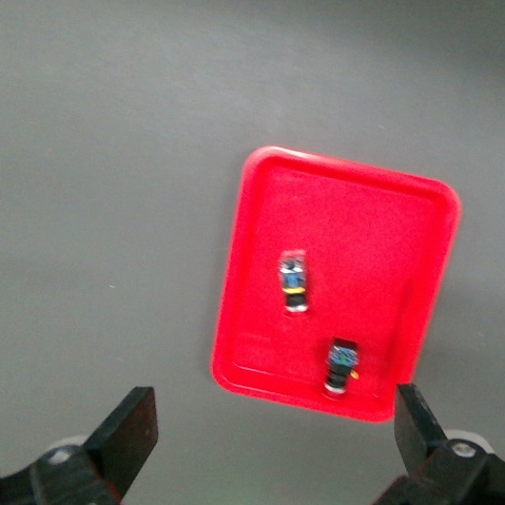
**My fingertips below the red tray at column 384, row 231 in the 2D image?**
Yes.

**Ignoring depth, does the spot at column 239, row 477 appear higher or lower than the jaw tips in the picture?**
Lower.

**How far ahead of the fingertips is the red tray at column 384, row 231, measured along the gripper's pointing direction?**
Approximately 0.373 m.

